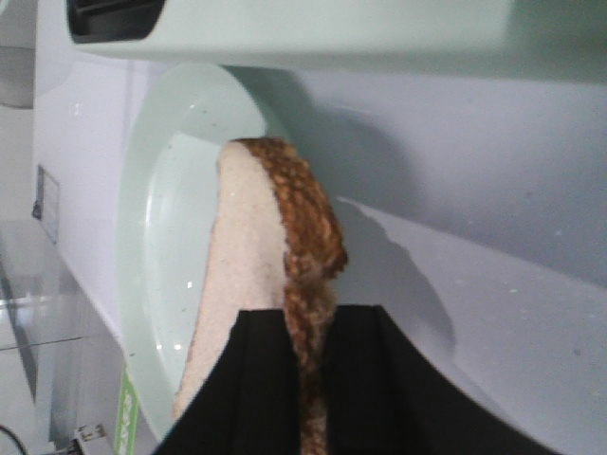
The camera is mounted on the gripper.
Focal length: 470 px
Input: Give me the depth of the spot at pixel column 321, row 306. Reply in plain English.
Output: Depth: 10.6 centimetres.
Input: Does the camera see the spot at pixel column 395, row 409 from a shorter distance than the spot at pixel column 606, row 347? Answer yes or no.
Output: Yes
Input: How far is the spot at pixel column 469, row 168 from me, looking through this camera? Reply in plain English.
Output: That's 12.5 centimetres.
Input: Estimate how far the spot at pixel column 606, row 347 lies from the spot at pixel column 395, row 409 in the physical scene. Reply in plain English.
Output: ~5.4 centimetres
